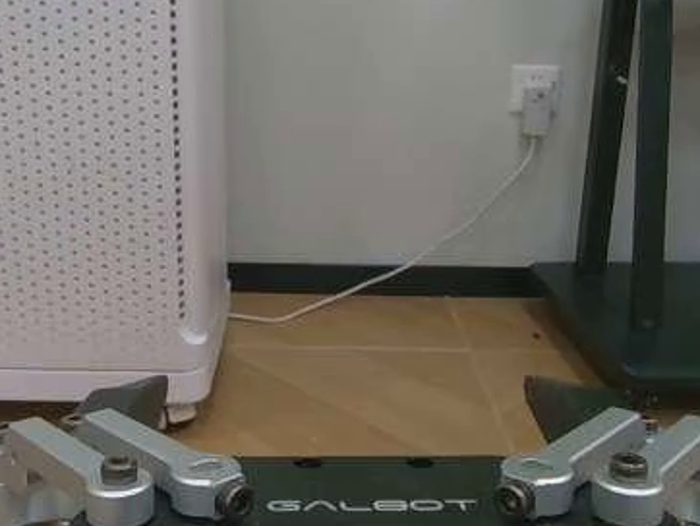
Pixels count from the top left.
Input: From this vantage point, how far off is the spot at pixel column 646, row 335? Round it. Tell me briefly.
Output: 1.1 metres from the camera.
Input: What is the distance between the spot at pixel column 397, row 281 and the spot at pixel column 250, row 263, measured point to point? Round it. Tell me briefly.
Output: Roughly 0.3 metres in a straight line.
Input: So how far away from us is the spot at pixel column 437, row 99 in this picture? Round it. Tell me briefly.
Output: Close to 1.4 metres.
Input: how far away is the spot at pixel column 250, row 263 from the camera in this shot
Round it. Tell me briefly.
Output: Maybe 1.4 metres.
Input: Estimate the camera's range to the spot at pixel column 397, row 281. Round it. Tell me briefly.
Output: About 1.5 metres from the camera.
